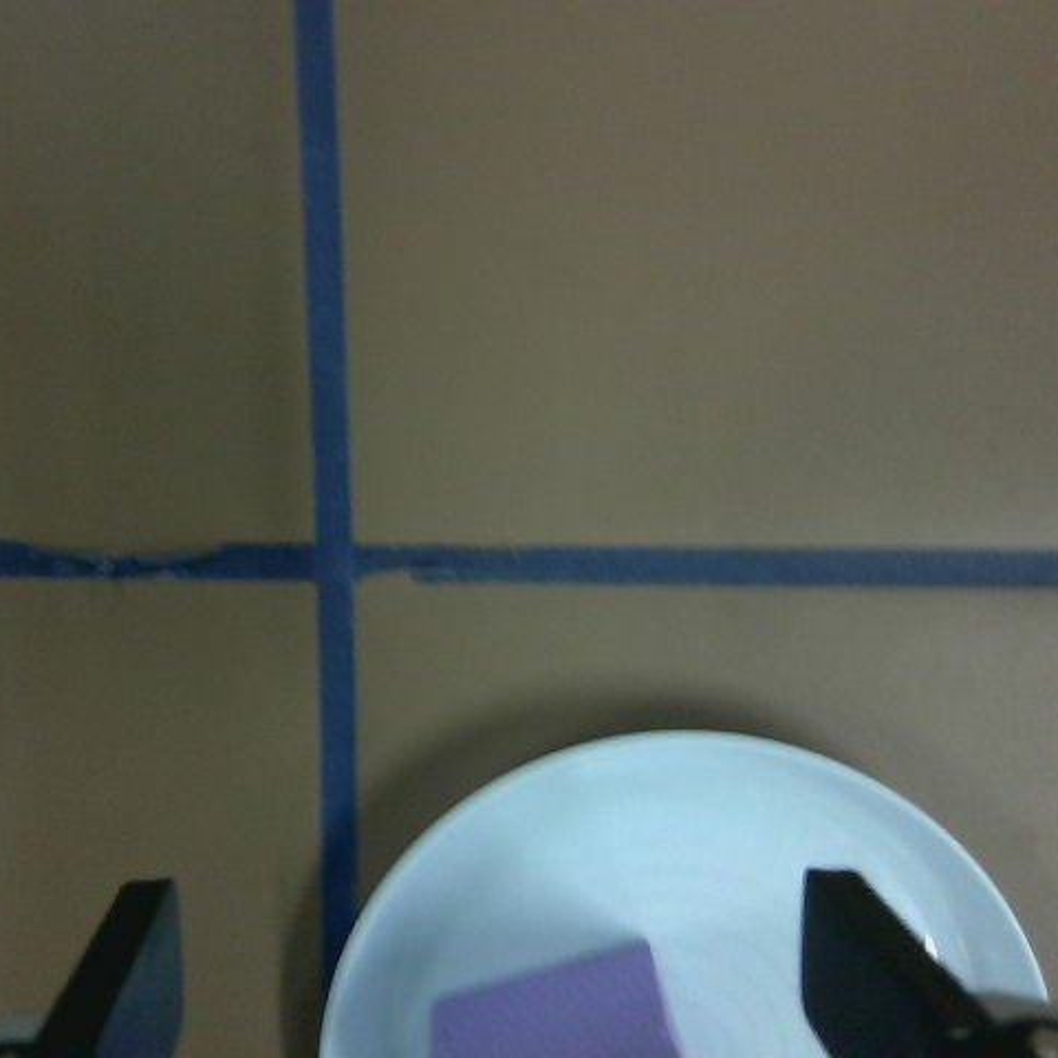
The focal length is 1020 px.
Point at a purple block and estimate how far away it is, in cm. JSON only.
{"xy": [587, 1008], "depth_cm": 27.5}
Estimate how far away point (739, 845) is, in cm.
26.9
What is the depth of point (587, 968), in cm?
27.4
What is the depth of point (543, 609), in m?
0.271
